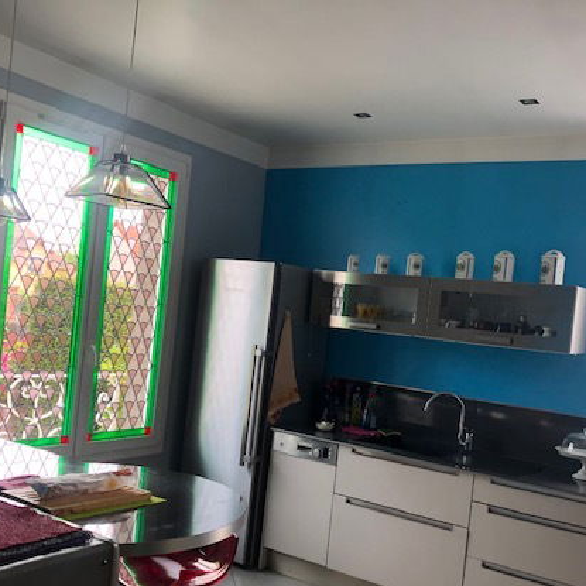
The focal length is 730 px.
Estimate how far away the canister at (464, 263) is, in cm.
413.0
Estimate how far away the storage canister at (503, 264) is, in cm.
406.1
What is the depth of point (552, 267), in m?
3.867
